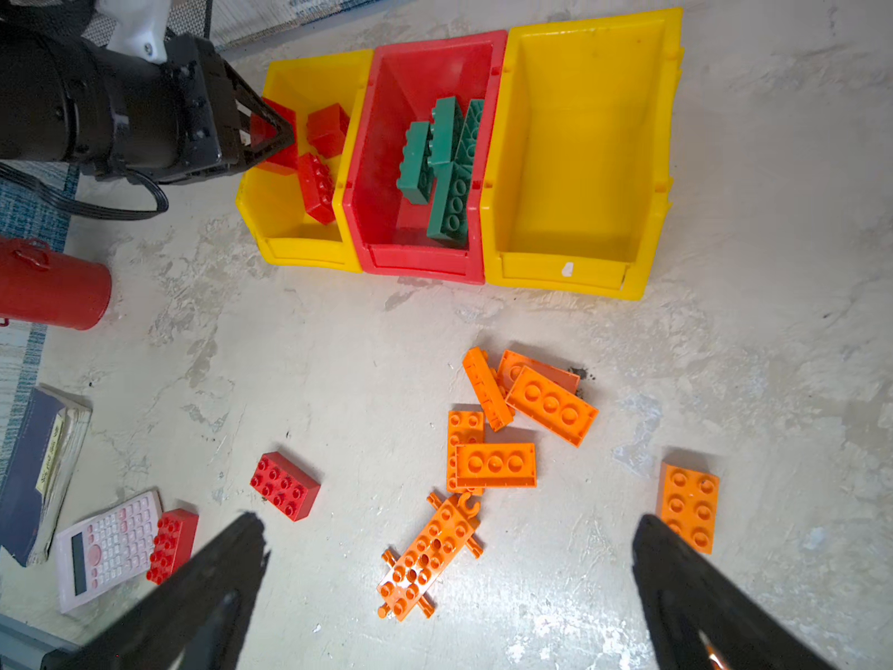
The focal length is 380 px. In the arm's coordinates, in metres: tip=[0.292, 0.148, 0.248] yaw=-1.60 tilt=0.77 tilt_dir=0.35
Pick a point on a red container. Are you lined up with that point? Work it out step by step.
Red container: pixel (419, 73)
Where the gripper would land if it went straight down: (540, 462)
Gap right in the image: about -0.079 m
Gap up in the image: about 0.317 m
Image right, in the arm's axes = (cos(yaw), sin(yaw)) = (cos(-1.60), sin(-1.60)) = (-0.029, -1.000)
Image up, in the arm's axes = (-sin(yaw), cos(yaw)) = (1.000, -0.029)
Move = gap right * image right + gap up * image up = -0.079 * (-0.029, -1.000) + 0.317 * (1.000, -0.029) = (0.319, 0.070) m
Goal = tip + move = (0.292, 0.148) + (0.319, 0.070) = (0.611, 0.218) m
Length of the move = sqrt(0.319^2 + 0.070^2) = 0.327 m
Lined up (within 0.02 m)? 0.327 >= 0.02, so no
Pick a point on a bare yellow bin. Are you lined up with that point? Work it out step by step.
Bare yellow bin: pixel (575, 205)
Where the gripper would land if it went straight down: (540, 462)
Gap right in the image: about 0.044 m
Gap up in the image: about 0.202 m
Image right, in the arm's axes = (cos(yaw), sin(yaw)) = (cos(-1.60), sin(-1.60)) = (-0.029, -1.000)
Image up, in the arm's axes = (-sin(yaw), cos(yaw)) = (1.000, -0.029)
Move = gap right * image right + gap up * image up = 0.044 * (-0.029, -1.000) + 0.202 * (1.000, -0.029) = (0.201, -0.050) m
Goal = tip + move = (0.292, 0.148) + (0.201, -0.050) = (0.493, 0.098) m
Length of the move = sqrt(0.201^2 + (-0.050)^2) = 0.207 m
Lined up (within 0.02 m)? 0.207 >= 0.02, so no
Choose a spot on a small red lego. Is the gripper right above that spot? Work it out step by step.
Small red lego: pixel (282, 482)
Where the gripper would land if it went straight down: (540, 462)
Gap right in the image: about -0.240 m
Gap up in the image: about -0.020 m
Image right, in the arm's axes = (cos(yaw), sin(yaw)) = (cos(-1.60), sin(-1.60)) = (-0.029, -1.000)
Image up, in the arm's axes = (-sin(yaw), cos(yaw)) = (1.000, -0.029)
Move = gap right * image right + gap up * image up = -0.240 * (-0.029, -1.000) + (-0.020) * (1.000, -0.029) = (-0.013, 0.241) m
Goal = tip + move = (0.292, 0.148) + (-0.013, 0.241) = (0.279, 0.389) m
Length of the move = sqrt((-0.013)^2 + 0.241^2) = 0.241 m
Lined up (within 0.02 m)? 0.241 >= 0.02, so no
